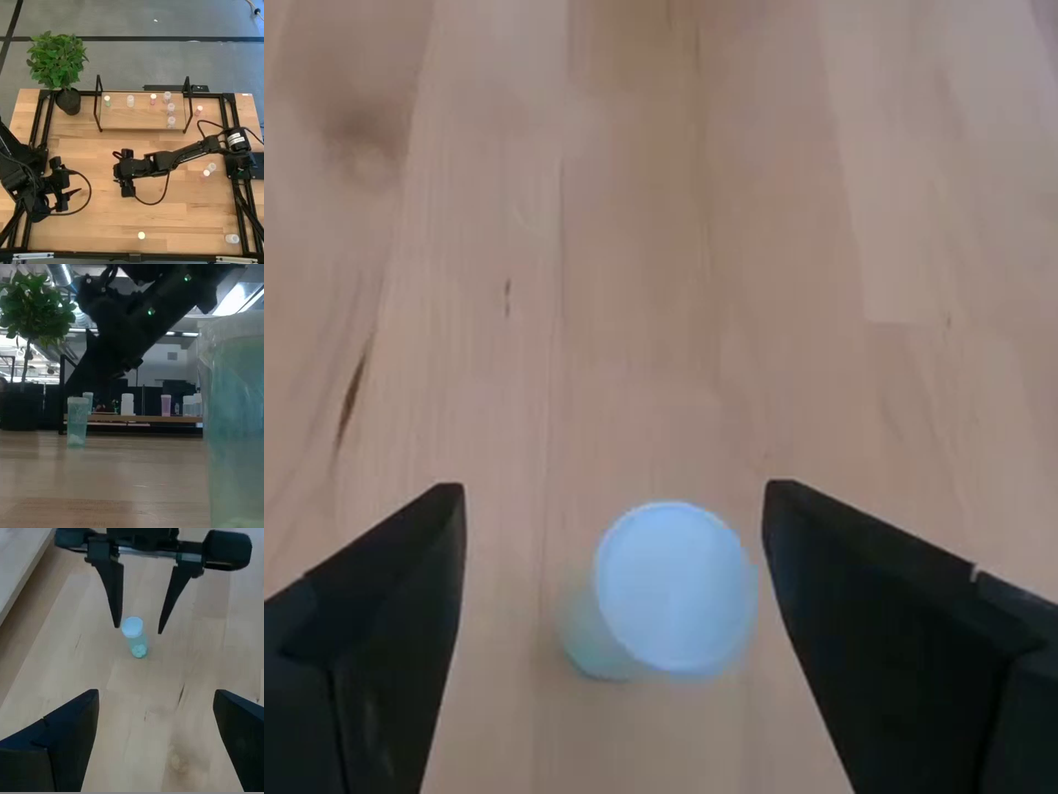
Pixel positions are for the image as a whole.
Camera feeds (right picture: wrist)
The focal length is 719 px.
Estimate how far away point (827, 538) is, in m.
0.088
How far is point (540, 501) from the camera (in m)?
0.180
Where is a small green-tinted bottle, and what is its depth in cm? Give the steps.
Position in the image: (673, 594)
Opposite edges: (659, 501), (659, 676)
Size in pixels = 676 - 501 = 175 px
True size: about 2.7 cm
Distance from the camera = focal length * true size / size in pixels = 719 * 2.7 / 175 = 11.1 cm
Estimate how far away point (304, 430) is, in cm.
18.1
